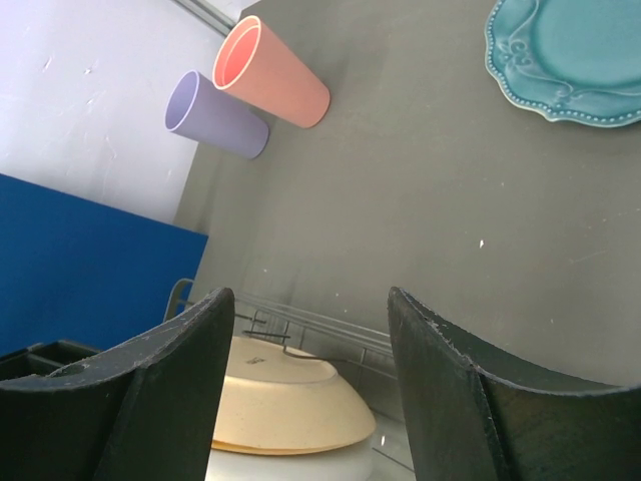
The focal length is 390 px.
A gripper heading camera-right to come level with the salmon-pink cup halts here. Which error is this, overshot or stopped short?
overshot
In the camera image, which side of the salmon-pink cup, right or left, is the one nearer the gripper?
right
